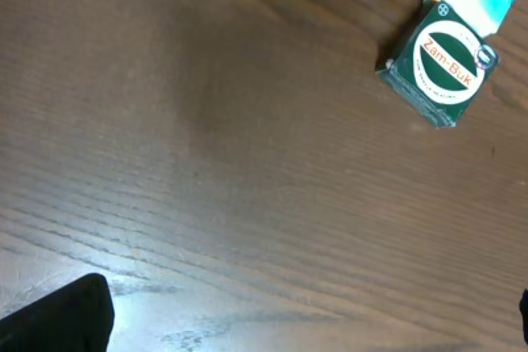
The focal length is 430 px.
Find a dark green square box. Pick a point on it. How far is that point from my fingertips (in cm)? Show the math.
Where the fingertips would meet: pixel (308, 298), depth ≈ 9.5 cm
Dark green square box: pixel (437, 71), depth ≈ 28.4 cm
Ahead = object depth - fingertip depth = 28.4 - 9.5 = 18.9 cm
Right of the fingertips ≈ 8.3 cm
Down from the fingertips ≈ -8.4 cm
Distance = √(ahead² + right² + down²) = √(18.9² + 8.3² + (-8.4)²) = 22.3 cm
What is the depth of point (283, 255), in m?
0.281
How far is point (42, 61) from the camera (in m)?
0.243
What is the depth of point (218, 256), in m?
0.270
